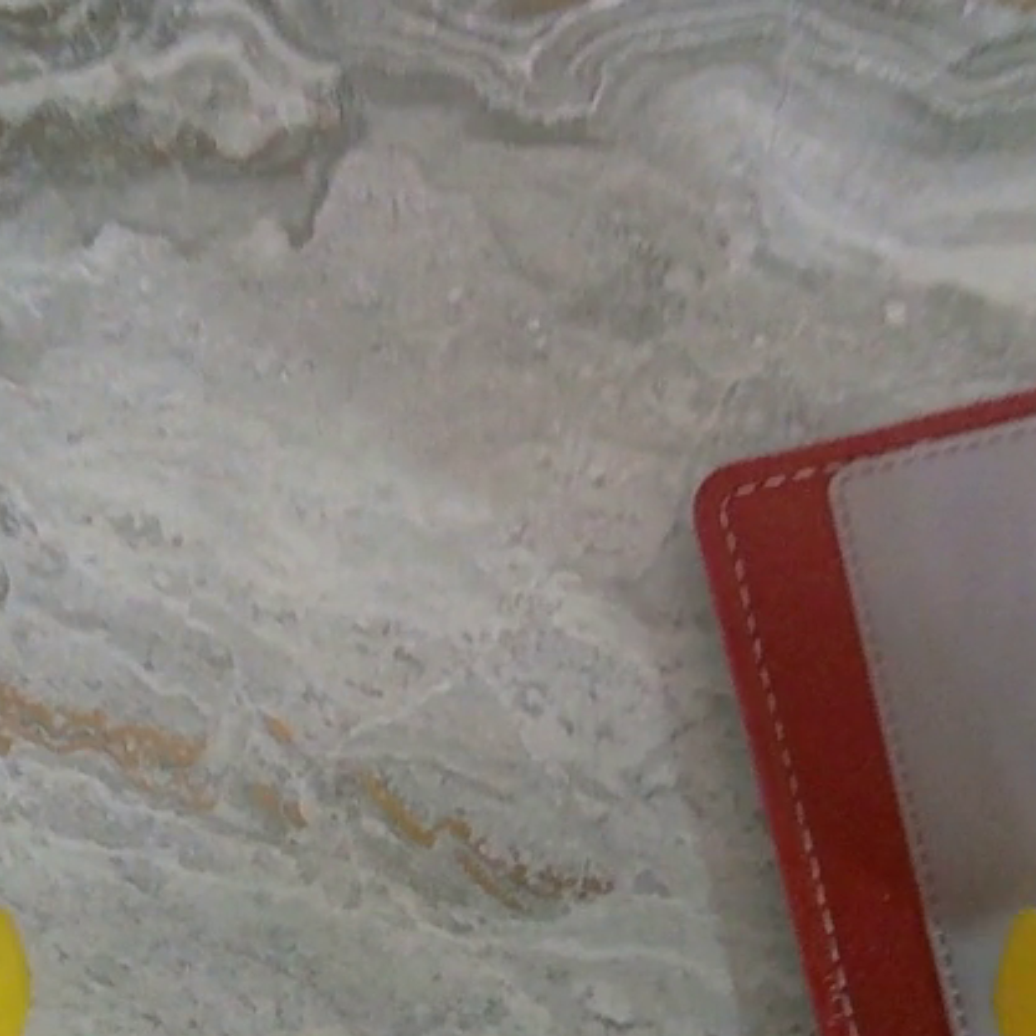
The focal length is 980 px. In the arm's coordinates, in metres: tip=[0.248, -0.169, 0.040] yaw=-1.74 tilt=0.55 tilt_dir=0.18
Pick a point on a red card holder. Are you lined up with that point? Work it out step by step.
Red card holder: pixel (766, 515)
Spot straight below the gripper: (550, 902)
Offset right in the picture ≈ 0.026 m
Offset up in the picture ≈ 0.045 m
Picture right, in the arm's axes = (cos(yaw), sin(yaw)) = (cos(-1.74), sin(-1.74)) = (-0.168, -0.986)
Picture up, in the arm's axes = (-sin(yaw), cos(yaw)) = (0.986, -0.168)
Move = offset right × picture right + offset up × picture up = 0.026 × (-0.168, -0.986) + 0.045 × (0.986, -0.168) = (0.040, -0.033) m
New position = tip + move = (0.248, -0.169) + (0.040, -0.033) = (0.288, -0.202) m
Distance to move = √(0.040² + (-0.033)²) = 0.052 m
Lined up (within 0.02 m)? 0.052 ≥ 0.02, so no
